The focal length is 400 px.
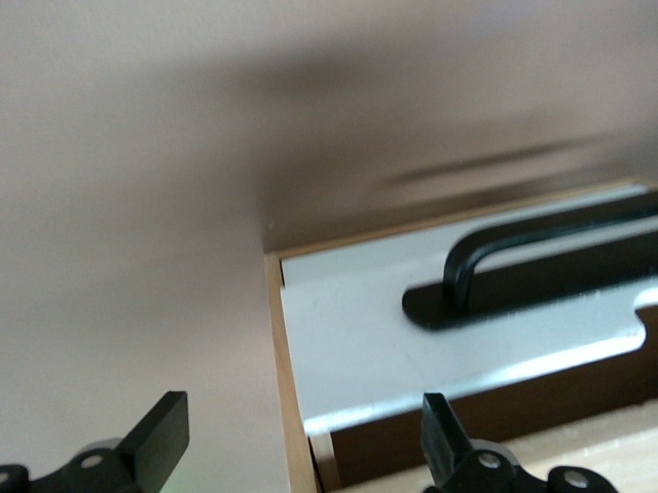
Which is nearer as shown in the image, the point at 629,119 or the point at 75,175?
the point at 75,175

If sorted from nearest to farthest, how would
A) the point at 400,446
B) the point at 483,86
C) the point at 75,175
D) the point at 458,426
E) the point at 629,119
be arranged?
the point at 458,426
the point at 400,446
the point at 75,175
the point at 483,86
the point at 629,119

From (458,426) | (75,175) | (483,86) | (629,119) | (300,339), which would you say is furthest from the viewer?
(629,119)

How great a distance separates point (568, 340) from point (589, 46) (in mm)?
223

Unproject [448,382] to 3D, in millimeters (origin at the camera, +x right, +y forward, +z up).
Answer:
(58, 197, -65)

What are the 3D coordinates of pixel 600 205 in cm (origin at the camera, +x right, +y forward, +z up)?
(15.8, 23.3, 2.7)

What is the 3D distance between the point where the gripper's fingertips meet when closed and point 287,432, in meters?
0.04

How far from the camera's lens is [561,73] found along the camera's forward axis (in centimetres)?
29.5

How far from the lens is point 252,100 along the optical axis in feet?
0.85

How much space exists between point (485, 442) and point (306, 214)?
0.747 feet

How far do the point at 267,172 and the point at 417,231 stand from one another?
0.13 metres

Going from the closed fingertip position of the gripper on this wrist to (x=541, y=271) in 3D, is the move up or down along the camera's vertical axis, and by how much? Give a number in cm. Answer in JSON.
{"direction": "up", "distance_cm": 5.0}

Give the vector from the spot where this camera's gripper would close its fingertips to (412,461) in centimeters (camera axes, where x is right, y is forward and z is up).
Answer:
(4.8, 2.2, -3.7)

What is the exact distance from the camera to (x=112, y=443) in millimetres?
388

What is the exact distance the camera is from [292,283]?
29.5 cm

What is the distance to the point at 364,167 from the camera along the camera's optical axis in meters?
0.30

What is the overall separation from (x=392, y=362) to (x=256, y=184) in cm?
16.1

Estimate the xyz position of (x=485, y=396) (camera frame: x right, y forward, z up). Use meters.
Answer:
(0.086, 0.221, -0.082)

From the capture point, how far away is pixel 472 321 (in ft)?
0.72

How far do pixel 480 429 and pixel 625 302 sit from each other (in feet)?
0.35

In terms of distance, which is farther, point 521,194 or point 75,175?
point 521,194

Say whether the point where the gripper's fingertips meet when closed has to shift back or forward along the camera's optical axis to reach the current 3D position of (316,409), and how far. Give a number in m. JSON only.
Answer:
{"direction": "forward", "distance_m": 0.028}

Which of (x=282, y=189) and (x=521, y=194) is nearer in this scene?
(x=282, y=189)

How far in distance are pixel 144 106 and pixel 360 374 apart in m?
0.21

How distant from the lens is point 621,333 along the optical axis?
0.21 m

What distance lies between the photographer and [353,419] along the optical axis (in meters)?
0.19

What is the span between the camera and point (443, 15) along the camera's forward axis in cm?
25.7
